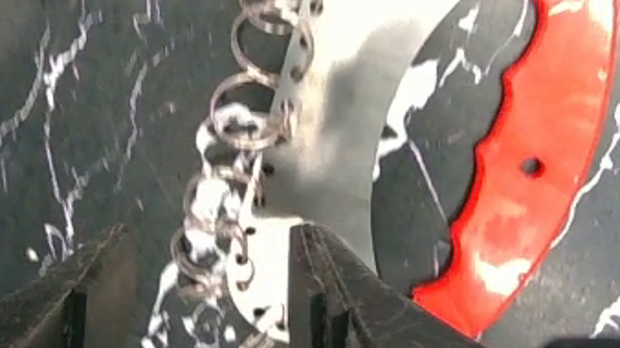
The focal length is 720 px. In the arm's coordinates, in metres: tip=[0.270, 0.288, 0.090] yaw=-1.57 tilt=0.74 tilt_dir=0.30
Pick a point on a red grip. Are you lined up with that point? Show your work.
Red grip: at (534, 156)
Where the gripper would land if lowered vertically: (279, 169)
Error right in the picture: about 0.072 m
Error up in the picture: about 0.008 m
Picture right, in the arm's axes = (cos(yaw), sin(yaw)) = (cos(-1.57), sin(-1.57)) = (0.001, -1.000)
Picture up, in the arm's axes = (-sin(yaw), cos(yaw)) = (1.000, 0.001)
Move = error right * picture right + error up * picture up = 0.072 * (0.001, -1.000) + 0.008 * (1.000, 0.001) = (0.008, -0.072) m
New position = tip + move = (0.270, 0.288) + (0.008, -0.072) = (0.278, 0.216) m
Distance to move = sqrt(0.008^2 + (-0.072)^2) = 0.072 m
Lined up (within 0.02 m)? 0.072 >= 0.02, so no
